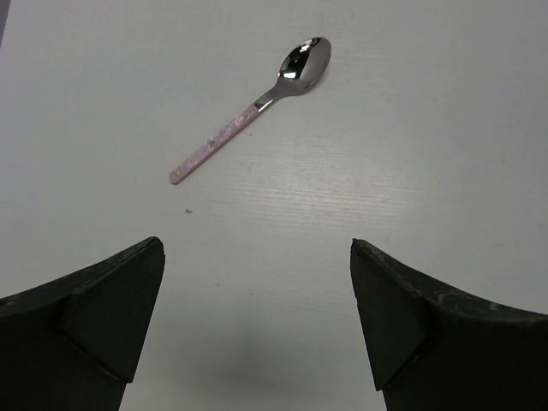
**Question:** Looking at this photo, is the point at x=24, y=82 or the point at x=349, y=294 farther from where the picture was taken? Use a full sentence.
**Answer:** Of the point at x=24, y=82 and the point at x=349, y=294, the more remote from the camera is the point at x=24, y=82.

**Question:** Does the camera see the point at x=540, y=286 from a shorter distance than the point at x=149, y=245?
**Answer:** no

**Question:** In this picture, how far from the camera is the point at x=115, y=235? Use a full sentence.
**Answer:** The distance between the lens and the point at x=115, y=235 is 34.6 centimetres.

